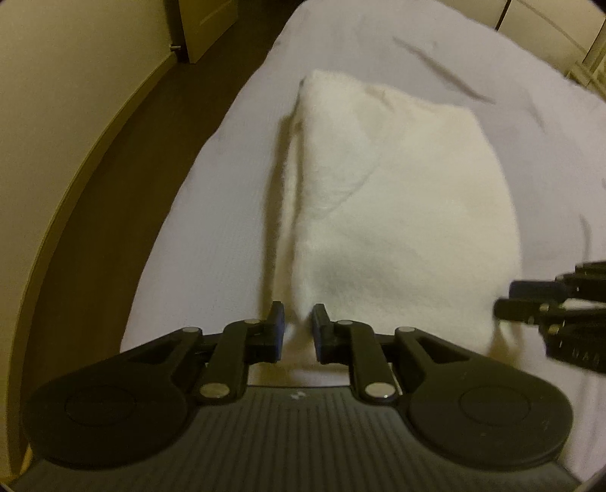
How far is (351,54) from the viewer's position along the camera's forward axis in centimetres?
35.7

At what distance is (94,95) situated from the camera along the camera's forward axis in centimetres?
69.0

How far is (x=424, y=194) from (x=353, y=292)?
0.101 m

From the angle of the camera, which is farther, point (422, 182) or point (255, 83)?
point (255, 83)

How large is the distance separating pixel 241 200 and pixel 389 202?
0.121 metres

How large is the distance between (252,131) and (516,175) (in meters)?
0.376

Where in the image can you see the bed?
[227, 212]

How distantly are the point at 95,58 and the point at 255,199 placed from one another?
977mm

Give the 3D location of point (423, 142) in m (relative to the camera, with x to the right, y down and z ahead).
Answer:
(0.111, -0.094, 0.231)

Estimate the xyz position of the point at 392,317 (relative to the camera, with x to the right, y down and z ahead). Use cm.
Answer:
(5.5, 4.5, 16.5)

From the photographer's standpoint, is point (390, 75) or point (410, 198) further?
point (390, 75)

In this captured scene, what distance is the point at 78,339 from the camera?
2.179ft

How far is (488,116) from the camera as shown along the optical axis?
0.360 m

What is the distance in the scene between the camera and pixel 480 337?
0.173 meters

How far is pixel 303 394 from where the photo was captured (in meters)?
0.061

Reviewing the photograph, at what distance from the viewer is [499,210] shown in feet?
0.697

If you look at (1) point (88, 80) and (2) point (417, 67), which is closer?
(2) point (417, 67)

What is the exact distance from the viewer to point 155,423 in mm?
45
